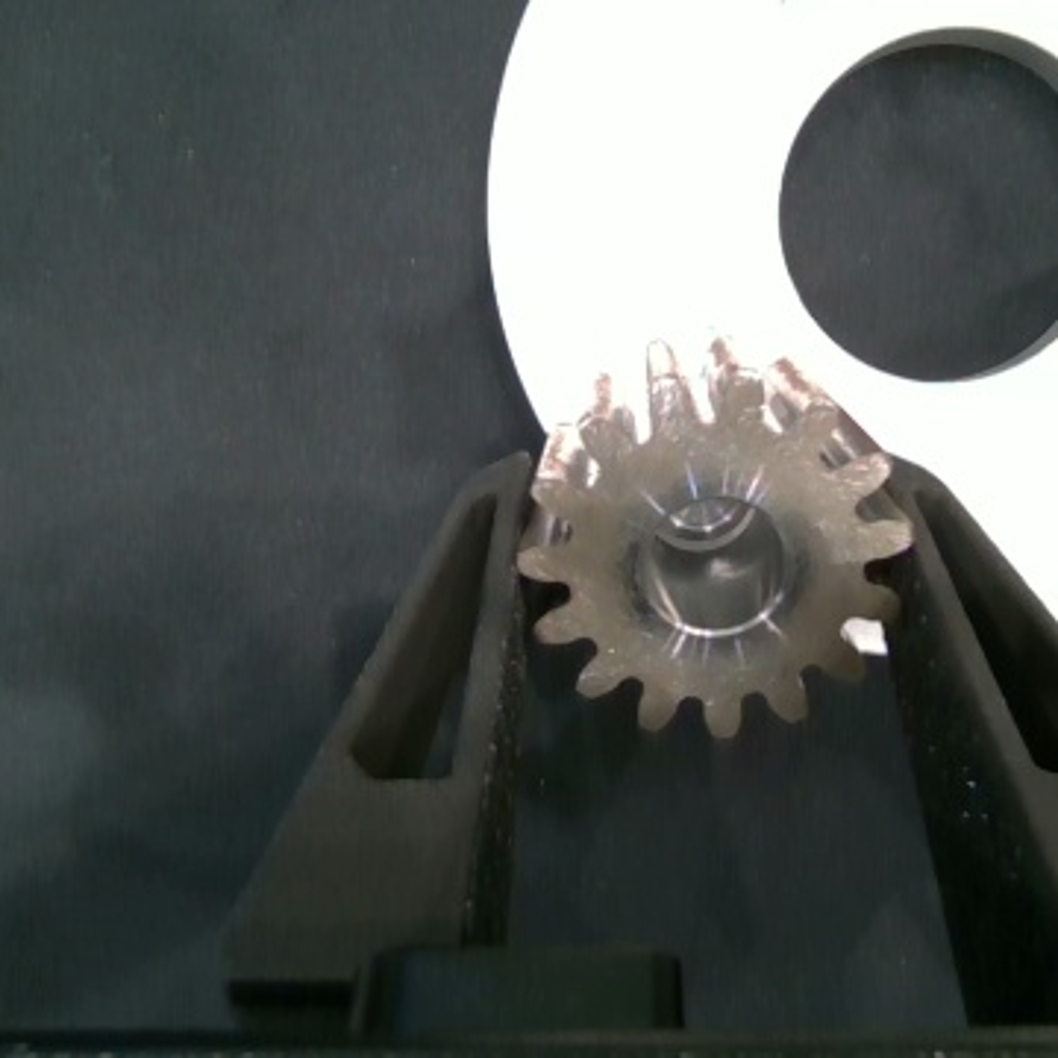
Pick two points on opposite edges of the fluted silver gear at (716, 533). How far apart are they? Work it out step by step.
Physical size ≈ 3.8 cm
Edges: (677, 707), (753, 372)
Size in pixels = √((753 - 677)² + (707 - 372)²) = 344 px
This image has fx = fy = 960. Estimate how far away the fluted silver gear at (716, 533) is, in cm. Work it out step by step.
Depth = focal length × physical size / size in pixels = 960 × 3.8 / 344 = 10.6 cm
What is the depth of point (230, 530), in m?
0.159
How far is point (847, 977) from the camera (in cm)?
16.9
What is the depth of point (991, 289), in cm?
14.6
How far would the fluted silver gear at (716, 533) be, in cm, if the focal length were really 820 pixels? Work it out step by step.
Depth = focal length × physical size / size in pixels = 820 × 3.8 / 344 = 9.1 cm
